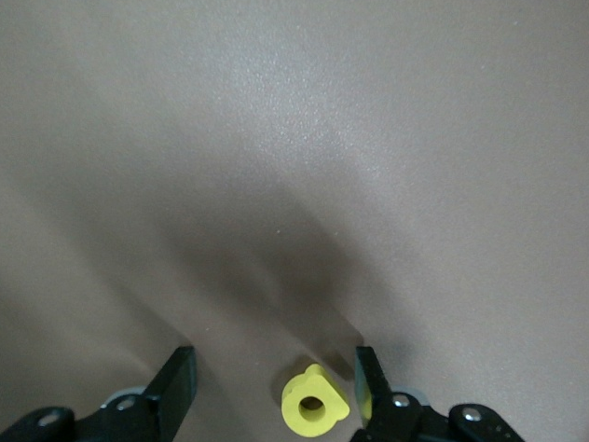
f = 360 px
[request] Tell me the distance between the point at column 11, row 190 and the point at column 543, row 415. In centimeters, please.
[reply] 24.4 cm.
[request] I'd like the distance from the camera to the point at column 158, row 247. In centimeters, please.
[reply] 14.5 cm.
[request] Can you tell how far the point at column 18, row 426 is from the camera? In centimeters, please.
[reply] 10.0 cm.
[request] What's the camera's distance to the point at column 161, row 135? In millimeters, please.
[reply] 140 mm.
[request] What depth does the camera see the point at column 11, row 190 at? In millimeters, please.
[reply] 140 mm.
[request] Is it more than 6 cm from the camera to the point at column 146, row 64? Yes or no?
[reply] Yes.
